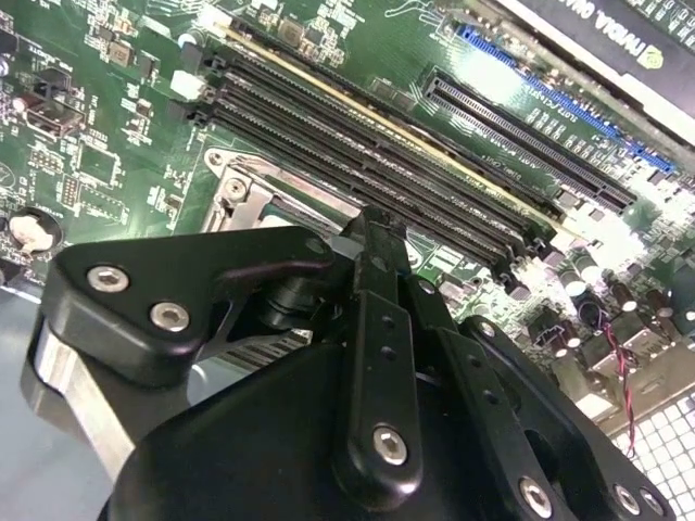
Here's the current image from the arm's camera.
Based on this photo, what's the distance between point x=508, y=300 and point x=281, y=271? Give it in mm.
139 millimetres

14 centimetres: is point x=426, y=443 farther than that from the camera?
nope

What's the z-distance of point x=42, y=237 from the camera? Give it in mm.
200 millimetres

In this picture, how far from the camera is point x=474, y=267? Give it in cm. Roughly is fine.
19 centimetres

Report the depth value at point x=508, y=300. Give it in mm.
202 millimetres

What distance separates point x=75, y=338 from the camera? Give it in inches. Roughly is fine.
3 inches

